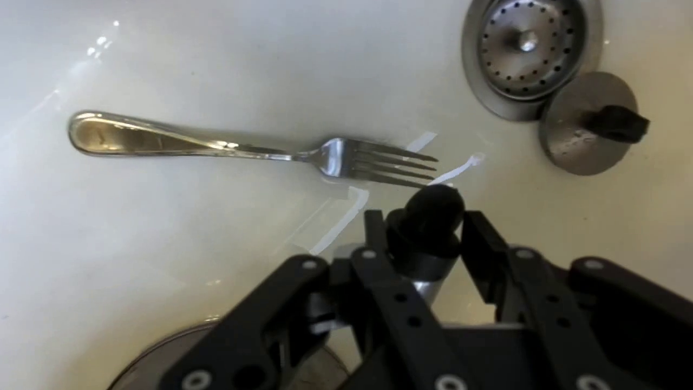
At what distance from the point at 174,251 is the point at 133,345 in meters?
0.073

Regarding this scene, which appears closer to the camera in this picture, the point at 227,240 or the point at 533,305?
the point at 533,305

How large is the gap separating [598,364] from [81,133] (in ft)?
0.824

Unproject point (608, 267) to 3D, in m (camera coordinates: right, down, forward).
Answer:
(0.076, 0.021, 0.117)

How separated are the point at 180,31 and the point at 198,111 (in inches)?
1.72

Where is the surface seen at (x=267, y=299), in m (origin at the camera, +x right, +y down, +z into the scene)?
(-0.021, 0.027, 0.103)

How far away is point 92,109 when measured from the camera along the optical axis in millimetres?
219

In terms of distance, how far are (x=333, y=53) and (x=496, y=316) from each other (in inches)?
7.01

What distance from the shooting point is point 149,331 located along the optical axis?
26.4 cm

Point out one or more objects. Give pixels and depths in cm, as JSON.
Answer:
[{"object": "small black-and-metal cap", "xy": [425, 249], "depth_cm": 16.0}, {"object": "drain strainer", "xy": [528, 49], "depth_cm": 27.8}, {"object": "fork", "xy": [243, 151], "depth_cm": 24.4}, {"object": "black knob", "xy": [619, 124], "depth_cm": 25.6}]

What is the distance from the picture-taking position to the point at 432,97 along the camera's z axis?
0.874 ft

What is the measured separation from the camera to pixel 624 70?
0.299 meters

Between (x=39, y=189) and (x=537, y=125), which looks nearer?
(x=39, y=189)

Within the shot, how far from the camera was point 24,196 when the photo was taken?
0.732 ft

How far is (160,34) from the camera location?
217mm

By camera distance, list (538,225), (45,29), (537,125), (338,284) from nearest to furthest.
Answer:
1. (338,284)
2. (45,29)
3. (537,125)
4. (538,225)

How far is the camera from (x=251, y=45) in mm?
230

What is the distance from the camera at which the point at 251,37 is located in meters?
0.229
